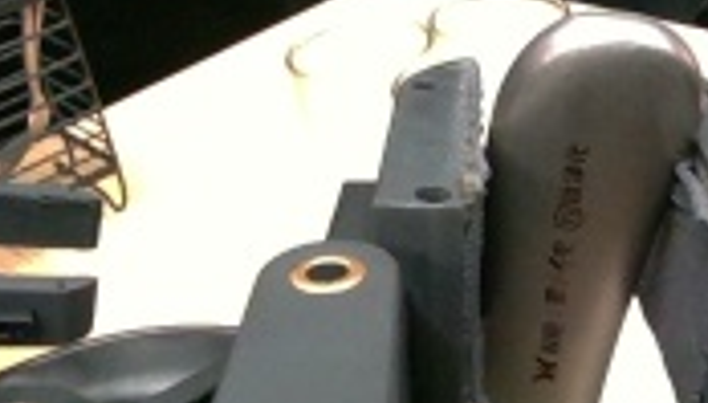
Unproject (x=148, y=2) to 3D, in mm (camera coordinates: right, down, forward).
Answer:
(-311, -311, 1403)

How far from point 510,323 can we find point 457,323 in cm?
1.9

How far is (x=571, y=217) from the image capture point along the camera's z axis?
8.8 centimetres

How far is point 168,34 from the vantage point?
1448 mm

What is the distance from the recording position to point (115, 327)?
0.425m

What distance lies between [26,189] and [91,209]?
0.024 m

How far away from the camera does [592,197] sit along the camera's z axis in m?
0.086

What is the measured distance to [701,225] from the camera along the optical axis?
78 millimetres

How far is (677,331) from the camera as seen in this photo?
8.5cm

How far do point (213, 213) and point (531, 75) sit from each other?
16.33 inches

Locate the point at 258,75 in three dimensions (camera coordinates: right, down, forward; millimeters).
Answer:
(-63, -88, 621)

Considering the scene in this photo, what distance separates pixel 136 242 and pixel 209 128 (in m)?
0.114

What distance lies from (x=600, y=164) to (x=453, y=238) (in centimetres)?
2.0

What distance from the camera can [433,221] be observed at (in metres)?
0.075

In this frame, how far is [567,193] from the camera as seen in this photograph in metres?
0.087

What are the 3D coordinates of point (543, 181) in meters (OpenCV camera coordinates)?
(0.019, -0.002, 0.087)

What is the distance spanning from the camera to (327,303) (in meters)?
0.068
